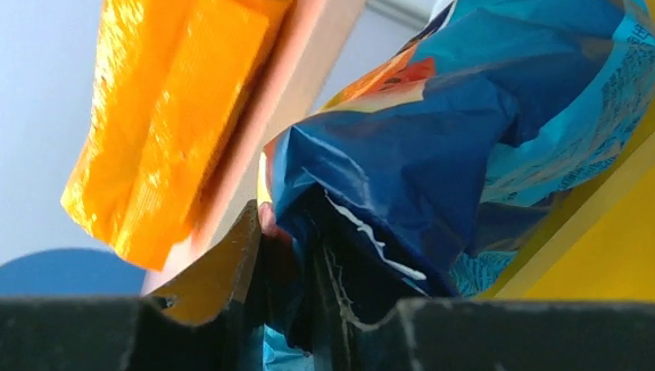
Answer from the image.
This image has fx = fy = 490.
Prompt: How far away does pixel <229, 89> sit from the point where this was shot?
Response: 17.6 centimetres

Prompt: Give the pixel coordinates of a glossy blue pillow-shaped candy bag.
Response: <484, 106>

